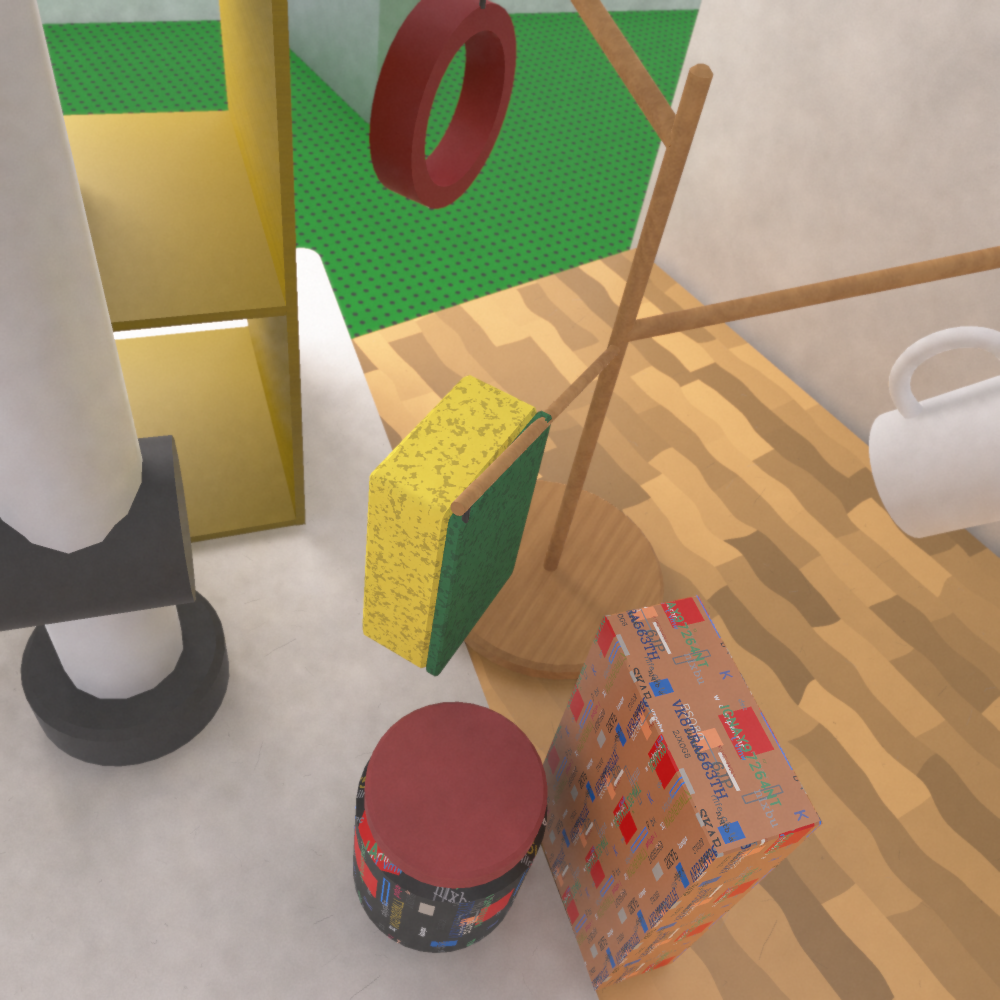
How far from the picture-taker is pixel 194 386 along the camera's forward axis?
0.613 metres

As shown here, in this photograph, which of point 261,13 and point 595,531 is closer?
point 261,13

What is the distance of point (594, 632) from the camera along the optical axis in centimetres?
52.1

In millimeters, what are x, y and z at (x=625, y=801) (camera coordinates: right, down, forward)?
(47, 113, 344)

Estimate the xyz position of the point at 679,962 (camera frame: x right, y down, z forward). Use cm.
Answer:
(8.4, 21.6, 42.8)

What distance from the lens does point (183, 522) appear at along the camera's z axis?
1.254 ft

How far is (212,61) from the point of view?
7.990 ft

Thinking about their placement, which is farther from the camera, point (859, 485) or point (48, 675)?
point (859, 485)

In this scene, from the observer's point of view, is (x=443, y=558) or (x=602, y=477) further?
(x=602, y=477)

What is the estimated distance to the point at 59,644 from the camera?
0.405 meters

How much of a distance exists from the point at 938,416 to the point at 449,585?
270 millimetres

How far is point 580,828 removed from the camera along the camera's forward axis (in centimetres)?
39.6

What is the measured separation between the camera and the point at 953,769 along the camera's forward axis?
0.514 meters

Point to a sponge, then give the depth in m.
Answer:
(433, 545), 0.326 m

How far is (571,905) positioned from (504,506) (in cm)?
20.2

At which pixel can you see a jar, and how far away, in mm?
[447,825], 353 mm

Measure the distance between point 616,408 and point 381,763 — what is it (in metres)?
0.371

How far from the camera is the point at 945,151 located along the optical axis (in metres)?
0.558

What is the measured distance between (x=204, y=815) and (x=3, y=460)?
21.2 centimetres
